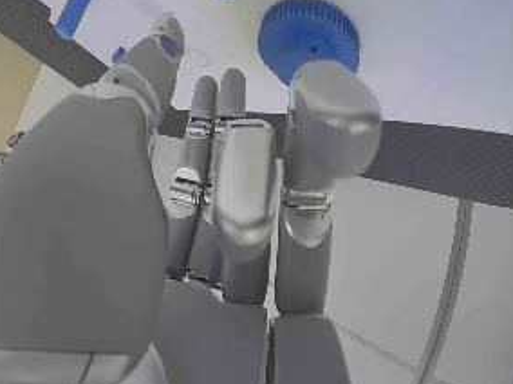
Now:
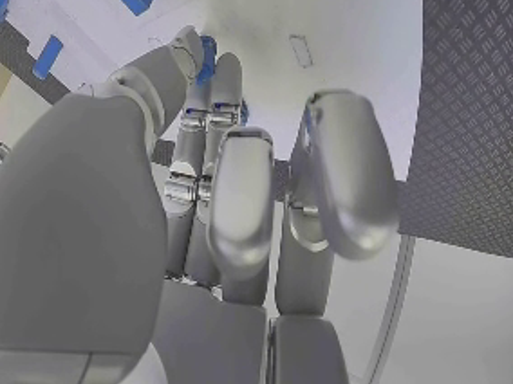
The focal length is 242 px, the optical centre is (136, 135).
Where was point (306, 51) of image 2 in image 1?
out of view
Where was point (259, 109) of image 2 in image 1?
[368, 44]
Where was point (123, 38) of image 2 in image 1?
out of view
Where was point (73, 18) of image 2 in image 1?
out of view
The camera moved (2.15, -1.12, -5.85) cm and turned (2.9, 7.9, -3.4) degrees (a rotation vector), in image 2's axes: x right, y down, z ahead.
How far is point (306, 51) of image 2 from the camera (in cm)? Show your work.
In image 1: out of view, so can't triangulate
Estimated depth ≈ 10.6 cm
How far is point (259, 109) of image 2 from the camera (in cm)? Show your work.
In image 1: (368, 44)
Lens distortion: too large to triangulate
Estimated depth ≈ 17.0 cm
